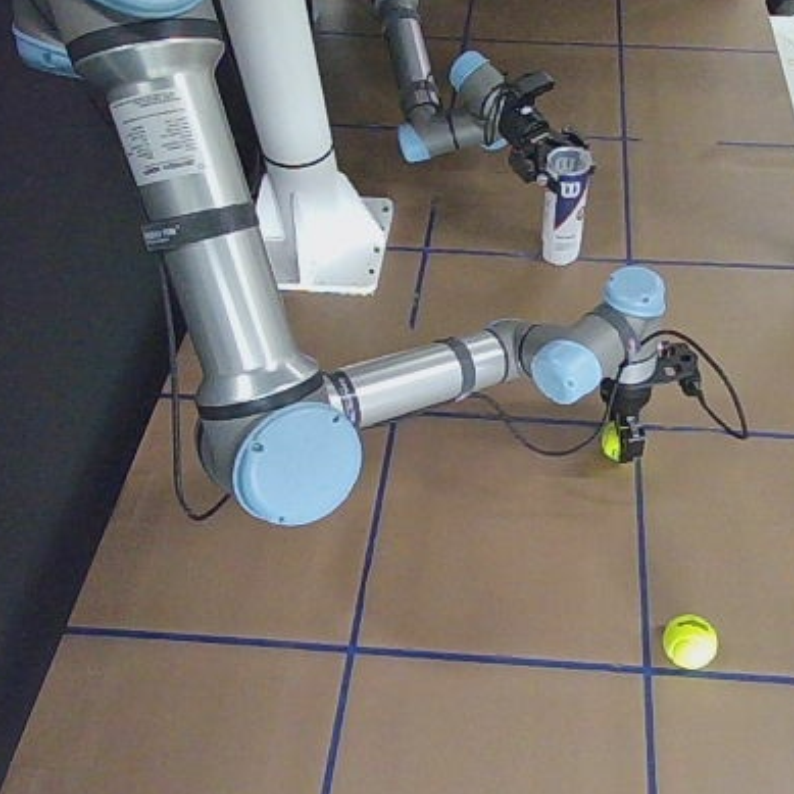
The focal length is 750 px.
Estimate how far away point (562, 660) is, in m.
1.013
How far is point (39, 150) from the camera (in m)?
1.012
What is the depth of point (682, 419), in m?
1.248
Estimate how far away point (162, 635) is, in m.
1.034
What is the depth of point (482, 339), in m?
0.969
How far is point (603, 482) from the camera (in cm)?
117.6
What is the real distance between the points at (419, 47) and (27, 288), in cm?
90.3
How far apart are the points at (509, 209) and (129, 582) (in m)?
0.998
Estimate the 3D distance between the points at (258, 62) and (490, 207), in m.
0.560
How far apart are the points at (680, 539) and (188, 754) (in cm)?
72.4
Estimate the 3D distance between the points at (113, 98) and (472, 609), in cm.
73.8
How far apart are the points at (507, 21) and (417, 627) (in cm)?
166.1
